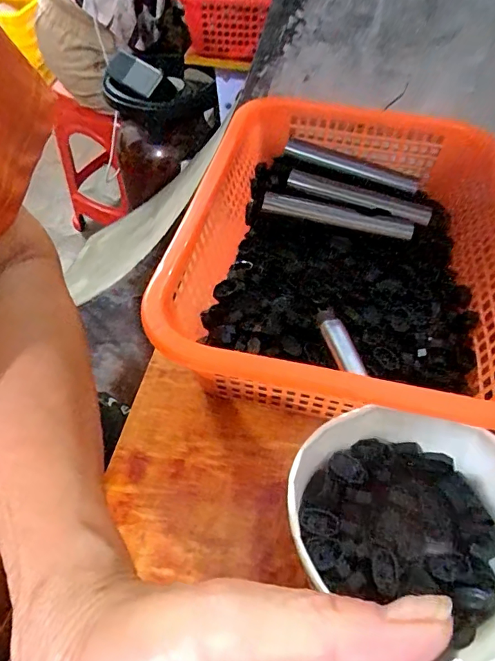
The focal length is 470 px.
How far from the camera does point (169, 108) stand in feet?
3.073

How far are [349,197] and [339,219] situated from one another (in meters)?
0.027

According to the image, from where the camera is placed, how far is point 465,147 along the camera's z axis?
44.9 cm

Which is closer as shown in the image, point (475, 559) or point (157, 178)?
point (475, 559)

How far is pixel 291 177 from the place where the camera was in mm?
455

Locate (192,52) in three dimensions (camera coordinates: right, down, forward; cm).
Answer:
(-9.5, -48.0, 81.0)

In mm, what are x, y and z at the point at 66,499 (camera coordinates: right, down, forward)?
(-70, 65, 180)

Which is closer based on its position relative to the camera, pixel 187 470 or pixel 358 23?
pixel 187 470

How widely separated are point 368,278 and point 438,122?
16.8 centimetres

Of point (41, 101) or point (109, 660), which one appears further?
point (41, 101)

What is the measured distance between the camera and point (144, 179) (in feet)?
3.418

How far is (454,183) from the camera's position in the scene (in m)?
0.471

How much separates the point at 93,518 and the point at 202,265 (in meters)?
0.384

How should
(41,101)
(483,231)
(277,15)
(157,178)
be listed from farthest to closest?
(157,178) → (277,15) → (483,231) → (41,101)

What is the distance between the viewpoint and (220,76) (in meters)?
0.825

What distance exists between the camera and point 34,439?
19.8 cm

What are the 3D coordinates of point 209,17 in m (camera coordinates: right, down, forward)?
(-0.057, -0.465, 0.696)

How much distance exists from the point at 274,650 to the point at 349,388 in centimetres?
15.5

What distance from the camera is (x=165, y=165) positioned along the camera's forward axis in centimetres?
96.8

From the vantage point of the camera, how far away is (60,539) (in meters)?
0.167

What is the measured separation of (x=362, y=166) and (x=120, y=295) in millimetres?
469

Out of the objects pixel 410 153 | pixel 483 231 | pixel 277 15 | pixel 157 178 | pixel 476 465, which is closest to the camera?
pixel 476 465

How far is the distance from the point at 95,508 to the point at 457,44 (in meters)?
0.424
